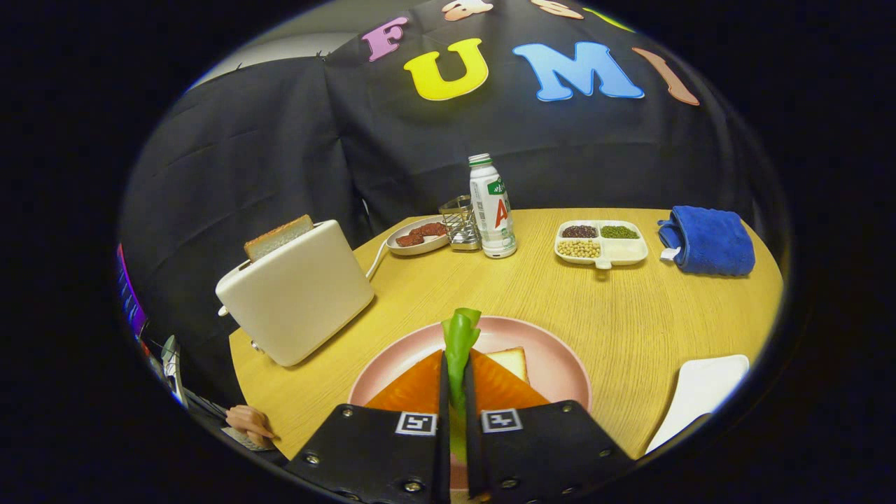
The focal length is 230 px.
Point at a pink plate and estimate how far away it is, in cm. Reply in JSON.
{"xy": [558, 376], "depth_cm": 6.9}
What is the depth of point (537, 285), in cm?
13.3
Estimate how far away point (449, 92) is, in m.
0.232
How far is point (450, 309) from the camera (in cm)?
13.5
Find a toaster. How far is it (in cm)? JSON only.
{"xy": [294, 295], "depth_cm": 10.8}
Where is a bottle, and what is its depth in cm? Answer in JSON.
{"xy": [486, 184], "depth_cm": 14.4}
